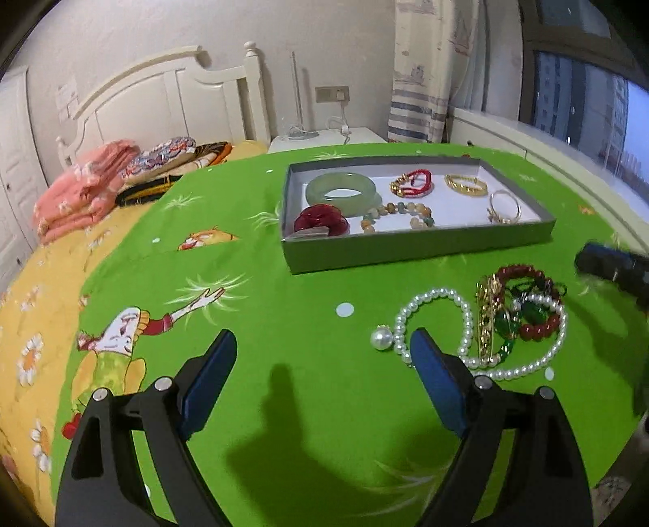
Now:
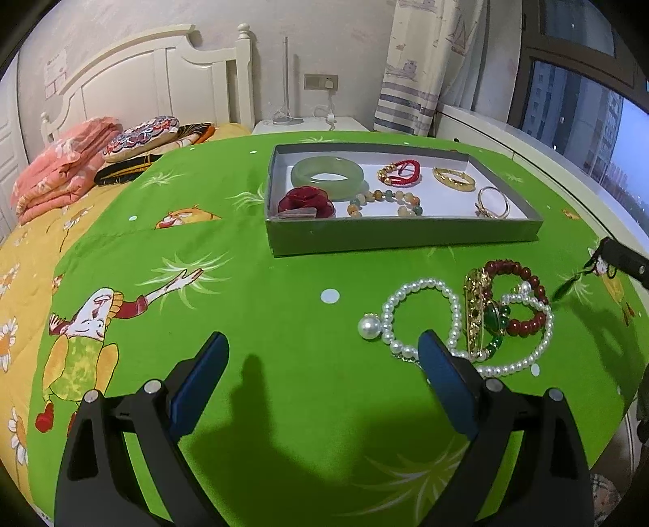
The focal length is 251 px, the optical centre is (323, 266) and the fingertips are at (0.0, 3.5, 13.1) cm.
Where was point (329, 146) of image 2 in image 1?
[342, 162]
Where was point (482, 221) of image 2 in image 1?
[493, 227]
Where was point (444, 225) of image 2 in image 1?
[454, 234]
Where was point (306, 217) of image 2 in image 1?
[318, 235]
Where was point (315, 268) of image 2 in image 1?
[331, 283]
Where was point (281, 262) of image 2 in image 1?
[298, 279]
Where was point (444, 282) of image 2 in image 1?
[456, 291]
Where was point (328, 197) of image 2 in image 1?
[341, 214]
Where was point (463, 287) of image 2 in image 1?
[475, 295]
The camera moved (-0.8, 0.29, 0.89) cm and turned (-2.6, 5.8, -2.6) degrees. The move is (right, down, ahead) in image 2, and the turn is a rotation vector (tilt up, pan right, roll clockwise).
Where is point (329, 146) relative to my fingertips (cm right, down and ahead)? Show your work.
In image 1: (342, 162)
Lens distortion: small
Corrected for the turn = (342, 162) rotated by (2.6, -5.8, 2.6) degrees = (322, 149)
Disparity in x = 322 − 329 = -7 px, too small to triangulate
Estimated depth ≈ 28.9 cm
Right of the camera ≈ 0.8 cm
Down from the camera ≈ -15.0 cm
From the fingertips = (right, down, depth) − fingertips = (0.8, -15.0, 28.9) − (0.0, 3.5, 13.1) = (0.8, -18.5, 15.8) cm
If I closed now, would that point be between the fingertips? no
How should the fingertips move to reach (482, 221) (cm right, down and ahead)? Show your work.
In image 1: (493, 227)
Lens distortion: too large to triangulate
Estimated depth ≈ 18.3 cm
Right of the camera ≈ 13.8 cm
Down from the camera ≈ -3.9 cm
From the fingertips = (right, down, depth) − fingertips = (13.8, -3.9, 18.3) − (0.0, 3.5, 13.1) = (13.8, -7.4, 5.2) cm
If I closed now, would that point be between the fingertips? no
